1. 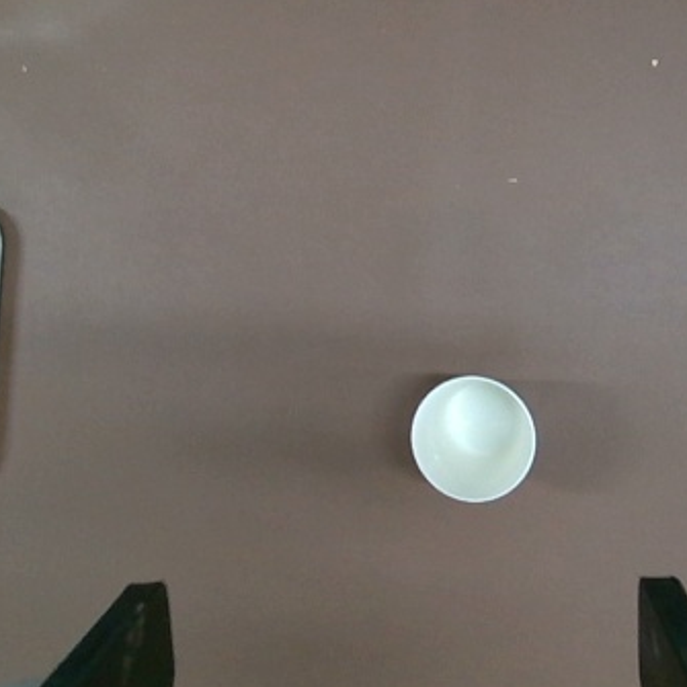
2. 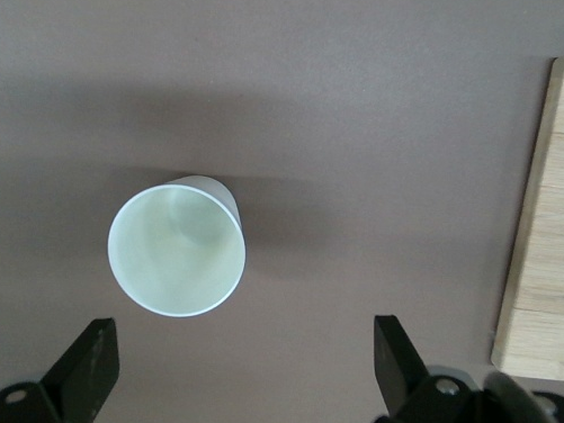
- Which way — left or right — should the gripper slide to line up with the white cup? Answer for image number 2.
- left
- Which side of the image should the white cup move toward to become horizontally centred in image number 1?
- left
